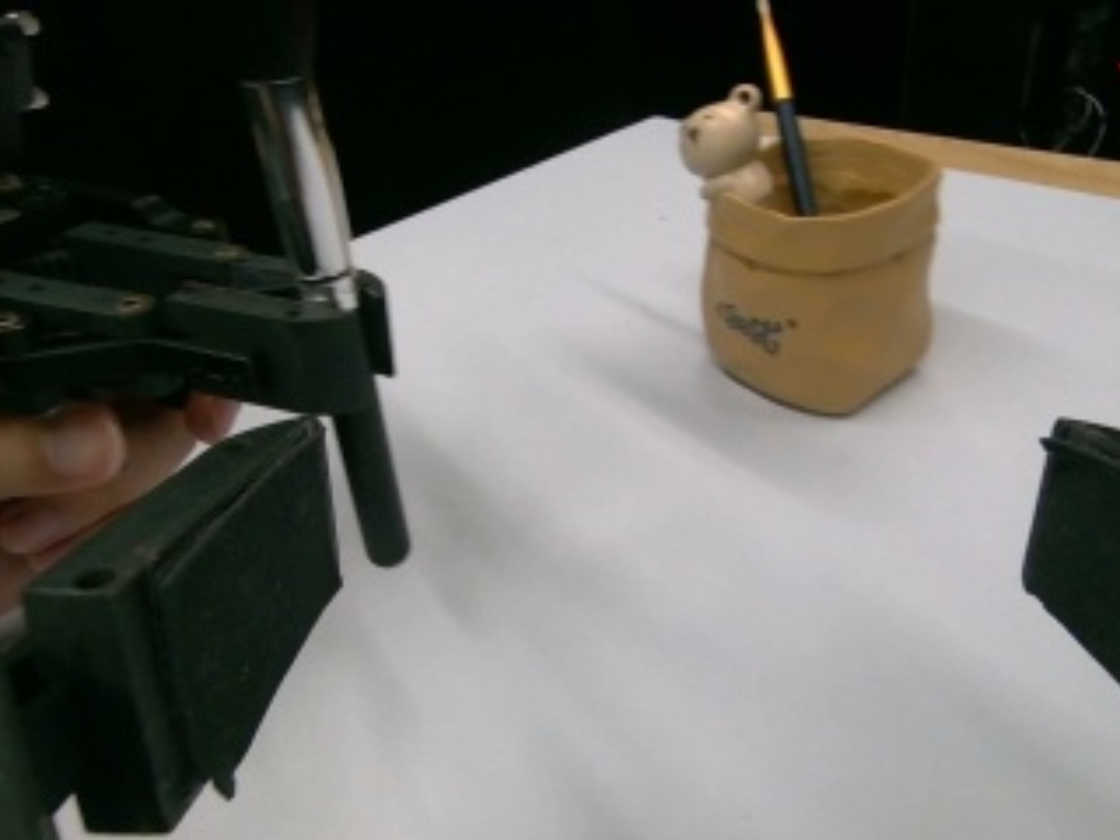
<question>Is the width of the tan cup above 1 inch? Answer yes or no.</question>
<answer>yes</answer>
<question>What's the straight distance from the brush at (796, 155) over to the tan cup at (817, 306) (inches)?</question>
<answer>about 2.6 inches</answer>
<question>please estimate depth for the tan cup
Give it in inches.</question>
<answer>about 9.7 inches</answer>
